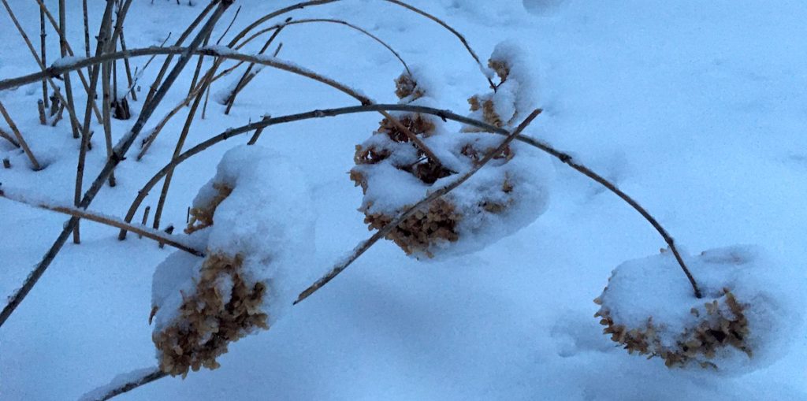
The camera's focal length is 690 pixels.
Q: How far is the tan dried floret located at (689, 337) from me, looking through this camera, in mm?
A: 680 millimeters.
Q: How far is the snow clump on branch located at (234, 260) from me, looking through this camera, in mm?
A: 543 millimeters.
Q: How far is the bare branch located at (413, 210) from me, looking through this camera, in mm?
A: 641 millimeters.
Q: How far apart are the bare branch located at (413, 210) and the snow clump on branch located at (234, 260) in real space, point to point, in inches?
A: 7.0 inches.
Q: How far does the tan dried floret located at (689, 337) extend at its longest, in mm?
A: 143 millimeters.
